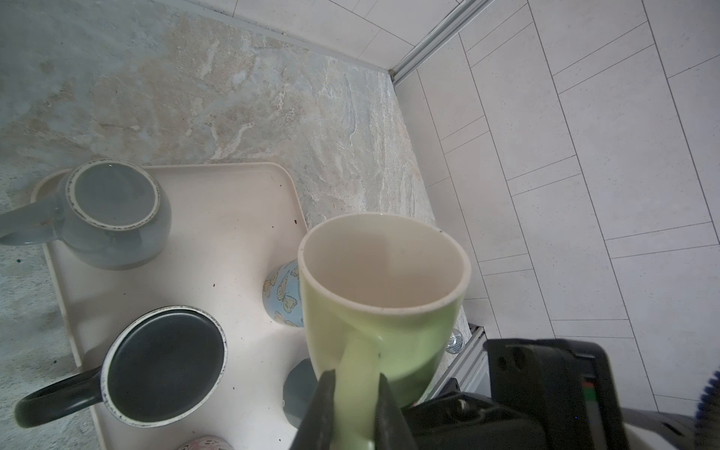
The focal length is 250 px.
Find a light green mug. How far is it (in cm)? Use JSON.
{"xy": [371, 327], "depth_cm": 9.3}
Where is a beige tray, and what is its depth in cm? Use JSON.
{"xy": [238, 230], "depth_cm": 34.0}
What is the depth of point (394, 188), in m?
0.595
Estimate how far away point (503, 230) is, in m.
0.647
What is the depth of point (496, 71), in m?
0.584
